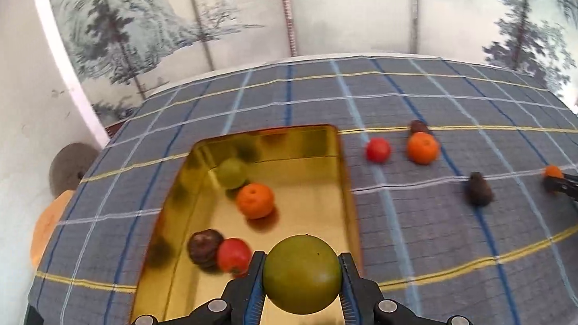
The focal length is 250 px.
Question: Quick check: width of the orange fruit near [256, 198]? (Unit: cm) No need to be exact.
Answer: 4 centimetres

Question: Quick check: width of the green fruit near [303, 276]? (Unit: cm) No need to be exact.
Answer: 3 centimetres

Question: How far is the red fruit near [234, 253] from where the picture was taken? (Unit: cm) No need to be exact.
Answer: 20 centimetres

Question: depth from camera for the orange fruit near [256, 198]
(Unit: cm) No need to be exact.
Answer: 24 centimetres

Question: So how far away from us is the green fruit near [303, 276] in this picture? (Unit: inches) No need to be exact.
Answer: 4 inches

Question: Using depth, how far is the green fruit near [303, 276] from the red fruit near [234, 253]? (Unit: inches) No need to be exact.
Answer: 5 inches

